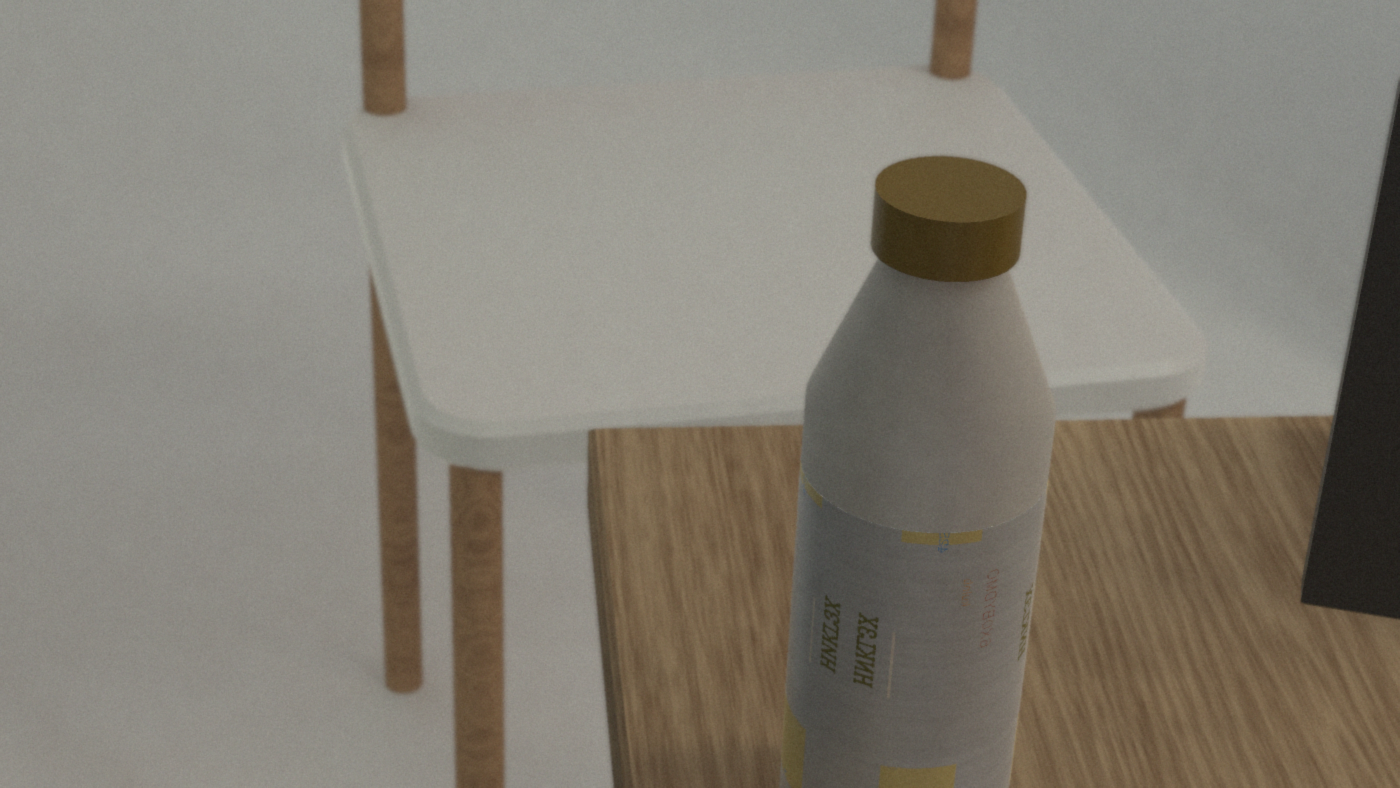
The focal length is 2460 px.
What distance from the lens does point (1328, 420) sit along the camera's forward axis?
724 mm

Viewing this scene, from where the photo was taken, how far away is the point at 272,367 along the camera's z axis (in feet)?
7.194

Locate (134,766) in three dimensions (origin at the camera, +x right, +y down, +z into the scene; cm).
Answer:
(-39.4, 26.0, 171.3)

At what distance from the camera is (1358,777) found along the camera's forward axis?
1.908 feet

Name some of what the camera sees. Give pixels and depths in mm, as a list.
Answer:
- bottle (920, 499): 490 mm

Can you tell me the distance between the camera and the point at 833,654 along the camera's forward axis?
51.8cm

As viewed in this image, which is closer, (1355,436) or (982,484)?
(1355,436)

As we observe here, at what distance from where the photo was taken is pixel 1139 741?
59.0 centimetres

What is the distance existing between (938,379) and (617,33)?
244.5 centimetres

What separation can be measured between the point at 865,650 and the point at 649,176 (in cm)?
100.5

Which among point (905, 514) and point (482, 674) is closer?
point (905, 514)

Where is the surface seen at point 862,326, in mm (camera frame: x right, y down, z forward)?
(32, -14, 491)

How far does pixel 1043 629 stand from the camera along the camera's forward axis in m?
0.628

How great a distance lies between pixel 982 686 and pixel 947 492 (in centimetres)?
5.2

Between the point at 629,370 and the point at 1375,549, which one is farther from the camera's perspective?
the point at 629,370

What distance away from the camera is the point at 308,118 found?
8.701 feet

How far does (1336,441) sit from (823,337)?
35.02 inches

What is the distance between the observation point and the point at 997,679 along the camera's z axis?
20.51 inches
